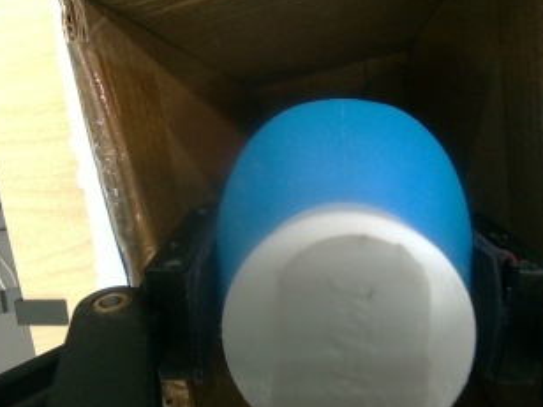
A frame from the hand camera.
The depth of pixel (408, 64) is 207 mm.
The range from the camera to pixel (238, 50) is 144 mm.
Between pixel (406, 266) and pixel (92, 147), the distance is 68 mm.
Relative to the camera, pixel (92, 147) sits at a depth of 84 mm.
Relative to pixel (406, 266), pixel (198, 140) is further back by 75 mm.
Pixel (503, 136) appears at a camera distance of 97 mm.
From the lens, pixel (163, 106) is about 110 mm away.
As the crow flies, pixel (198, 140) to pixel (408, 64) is 137 mm.
